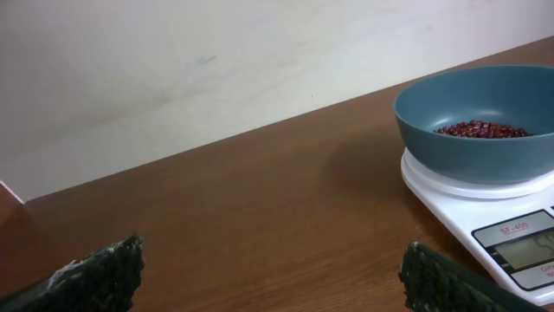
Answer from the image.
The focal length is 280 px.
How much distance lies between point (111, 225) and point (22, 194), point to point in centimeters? ~35cm
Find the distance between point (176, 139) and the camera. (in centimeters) ~62cm
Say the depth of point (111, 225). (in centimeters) ~45cm
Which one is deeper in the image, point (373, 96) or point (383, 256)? point (373, 96)
